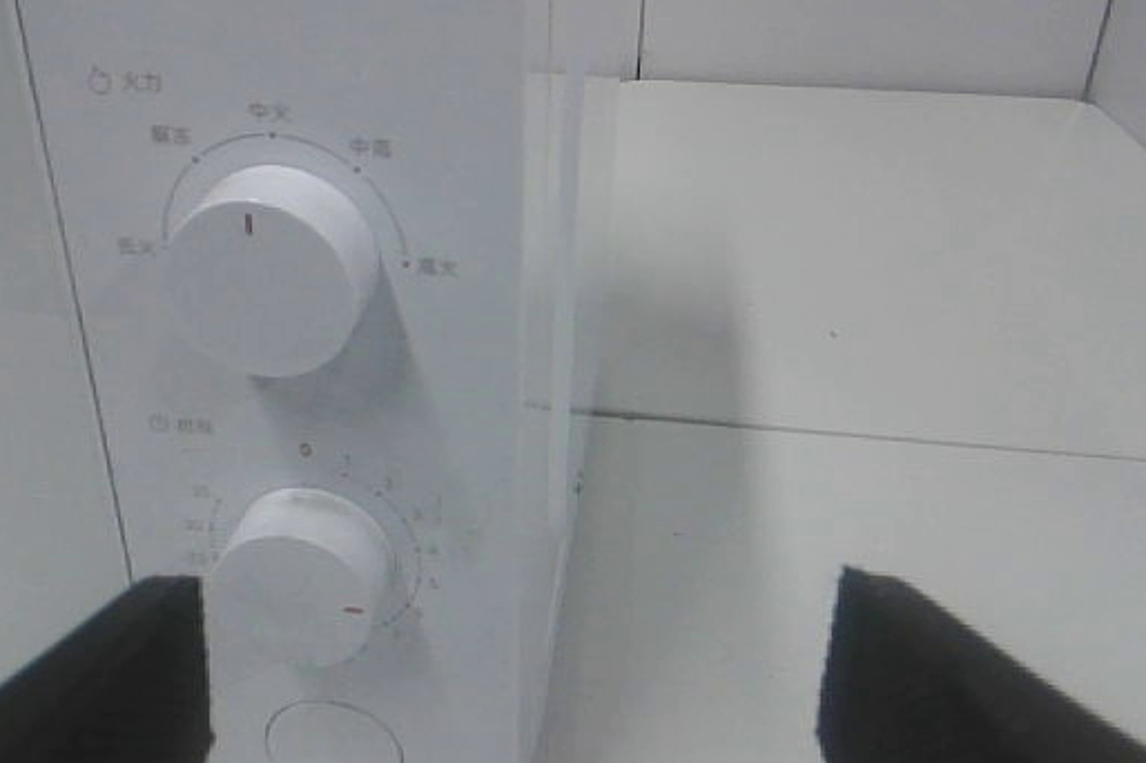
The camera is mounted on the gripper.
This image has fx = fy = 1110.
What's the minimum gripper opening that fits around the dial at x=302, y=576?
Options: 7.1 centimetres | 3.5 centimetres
3.5 centimetres
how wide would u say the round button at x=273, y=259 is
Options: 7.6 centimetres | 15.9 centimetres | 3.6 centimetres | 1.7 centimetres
3.6 centimetres
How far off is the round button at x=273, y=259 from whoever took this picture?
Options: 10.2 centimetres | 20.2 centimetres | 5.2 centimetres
20.2 centimetres
